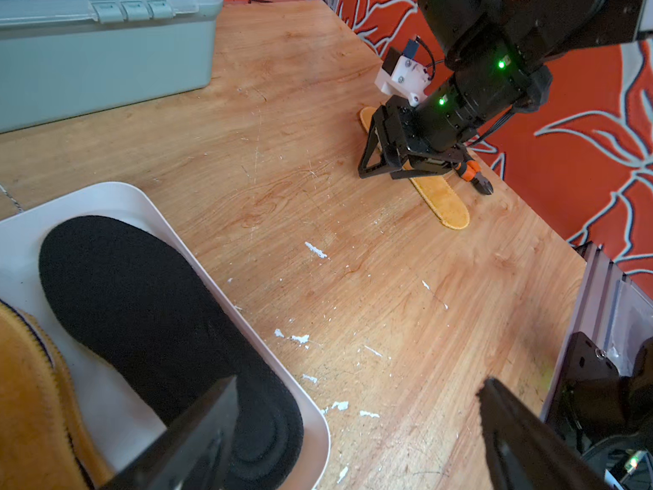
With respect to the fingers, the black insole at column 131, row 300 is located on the left.
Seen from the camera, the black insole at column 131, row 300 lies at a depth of 205 mm.
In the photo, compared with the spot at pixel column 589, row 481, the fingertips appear higher.
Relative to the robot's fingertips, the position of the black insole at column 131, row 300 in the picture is higher.
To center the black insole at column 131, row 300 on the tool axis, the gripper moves 161 mm left and 47 mm down.
